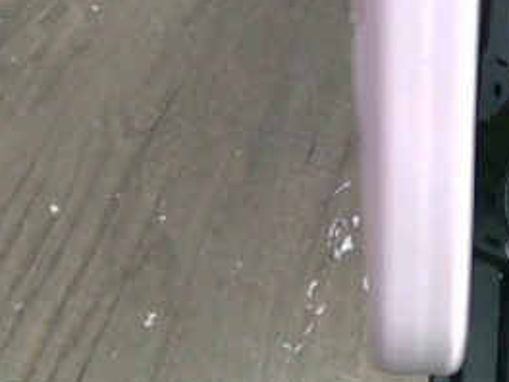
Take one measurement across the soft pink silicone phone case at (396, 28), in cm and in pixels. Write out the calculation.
Actual span ≈ 1.4 cm
Endpoints: (353, 28), (477, 28)
Span in pixels = 477 - 353 = 124 px
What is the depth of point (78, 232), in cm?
39.5
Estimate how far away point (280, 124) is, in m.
0.493
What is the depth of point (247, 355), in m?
0.390
